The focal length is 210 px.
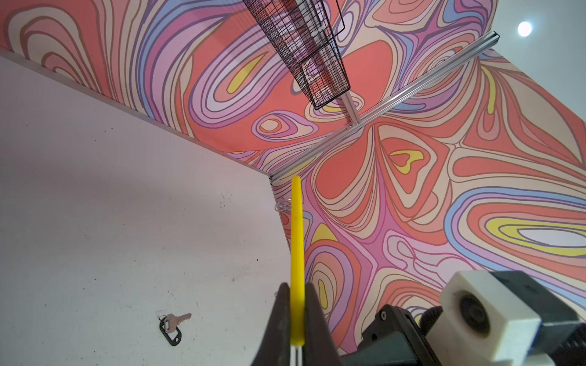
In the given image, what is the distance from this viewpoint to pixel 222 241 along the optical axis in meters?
0.546

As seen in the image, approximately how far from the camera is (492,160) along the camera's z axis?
625mm

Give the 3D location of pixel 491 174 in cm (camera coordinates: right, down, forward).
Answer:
(59.3, -1.4, 61.8)

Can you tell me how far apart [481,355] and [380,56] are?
0.722 m

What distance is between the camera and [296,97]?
681 mm

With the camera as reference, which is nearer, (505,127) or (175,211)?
(175,211)

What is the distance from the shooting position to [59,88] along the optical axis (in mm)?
383

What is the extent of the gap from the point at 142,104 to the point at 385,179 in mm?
787

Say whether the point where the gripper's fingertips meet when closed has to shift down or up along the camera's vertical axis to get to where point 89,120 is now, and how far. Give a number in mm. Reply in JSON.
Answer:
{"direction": "up", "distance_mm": 160}

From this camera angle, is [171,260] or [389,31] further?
[389,31]

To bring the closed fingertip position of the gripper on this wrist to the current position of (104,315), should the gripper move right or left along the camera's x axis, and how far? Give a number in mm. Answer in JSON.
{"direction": "left", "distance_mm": 278}

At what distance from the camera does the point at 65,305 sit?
273 millimetres

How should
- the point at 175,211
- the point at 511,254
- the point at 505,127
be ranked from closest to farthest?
the point at 175,211 < the point at 511,254 < the point at 505,127

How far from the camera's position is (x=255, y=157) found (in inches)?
33.85

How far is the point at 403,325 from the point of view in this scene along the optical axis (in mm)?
161

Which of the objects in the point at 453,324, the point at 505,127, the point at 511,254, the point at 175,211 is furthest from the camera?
the point at 505,127

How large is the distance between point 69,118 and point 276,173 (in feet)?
2.321

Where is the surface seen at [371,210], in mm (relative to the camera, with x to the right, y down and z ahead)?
(287, 106, 765)

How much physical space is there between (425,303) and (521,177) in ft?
1.446

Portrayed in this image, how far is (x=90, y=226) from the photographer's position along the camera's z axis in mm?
332

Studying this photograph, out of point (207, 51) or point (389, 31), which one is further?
point (389, 31)

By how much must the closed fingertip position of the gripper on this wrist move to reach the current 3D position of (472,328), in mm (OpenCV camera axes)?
(102, 28, 22)

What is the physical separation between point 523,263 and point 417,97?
0.577 m

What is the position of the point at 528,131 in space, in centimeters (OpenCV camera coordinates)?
(68.2, -13.2, 59.8)

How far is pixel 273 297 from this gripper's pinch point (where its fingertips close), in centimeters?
59.4

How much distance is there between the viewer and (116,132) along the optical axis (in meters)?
0.436

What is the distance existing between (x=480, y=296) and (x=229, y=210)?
0.597 metres
